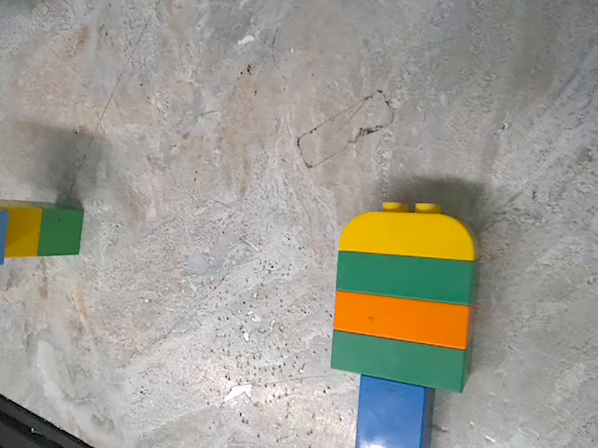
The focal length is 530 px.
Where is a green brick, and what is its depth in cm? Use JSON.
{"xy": [416, 364], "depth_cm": 25.3}
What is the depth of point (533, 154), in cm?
25.2
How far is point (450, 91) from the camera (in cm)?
26.8
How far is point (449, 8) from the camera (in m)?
0.266
